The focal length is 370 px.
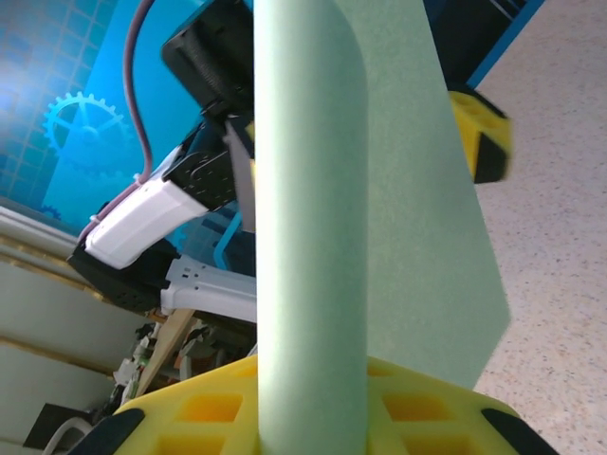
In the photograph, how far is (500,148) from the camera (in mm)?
182

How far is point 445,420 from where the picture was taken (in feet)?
0.198

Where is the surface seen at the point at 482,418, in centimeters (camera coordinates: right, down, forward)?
(2.8, 3.0, 5.9)

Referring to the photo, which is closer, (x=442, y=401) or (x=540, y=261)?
(x=442, y=401)

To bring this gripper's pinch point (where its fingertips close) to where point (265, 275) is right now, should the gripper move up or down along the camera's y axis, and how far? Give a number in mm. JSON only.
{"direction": "up", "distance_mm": 28}

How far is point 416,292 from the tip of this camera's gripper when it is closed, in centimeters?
5.3

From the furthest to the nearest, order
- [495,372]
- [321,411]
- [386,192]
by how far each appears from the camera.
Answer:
[495,372]
[386,192]
[321,411]

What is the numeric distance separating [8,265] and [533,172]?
134.05 inches

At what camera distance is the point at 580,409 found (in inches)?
12.76

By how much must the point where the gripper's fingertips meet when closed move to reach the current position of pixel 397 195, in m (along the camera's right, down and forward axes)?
(0.029, -0.046, 0.029)

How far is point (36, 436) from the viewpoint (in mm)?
3155

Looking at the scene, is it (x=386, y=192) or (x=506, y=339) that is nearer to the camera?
(x=386, y=192)

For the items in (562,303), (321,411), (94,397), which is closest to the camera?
(321,411)

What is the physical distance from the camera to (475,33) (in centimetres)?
70.9

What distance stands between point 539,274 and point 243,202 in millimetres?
380

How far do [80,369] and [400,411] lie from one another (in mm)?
3772

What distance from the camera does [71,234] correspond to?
2.471ft

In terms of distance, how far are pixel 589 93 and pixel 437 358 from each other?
502 mm

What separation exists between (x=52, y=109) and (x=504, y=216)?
0.754 meters

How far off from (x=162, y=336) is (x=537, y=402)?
2781mm

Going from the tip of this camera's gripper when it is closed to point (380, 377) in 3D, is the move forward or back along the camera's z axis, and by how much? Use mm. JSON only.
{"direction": "back", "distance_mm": 19}

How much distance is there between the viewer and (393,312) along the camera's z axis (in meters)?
0.127

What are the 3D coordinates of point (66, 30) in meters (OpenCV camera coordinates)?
(-0.386, -0.326, 0.596)

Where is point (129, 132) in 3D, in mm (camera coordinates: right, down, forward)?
(-322, -182, 677)

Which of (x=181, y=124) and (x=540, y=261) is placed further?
(x=181, y=124)

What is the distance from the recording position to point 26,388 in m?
3.034

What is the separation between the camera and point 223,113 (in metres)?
0.285
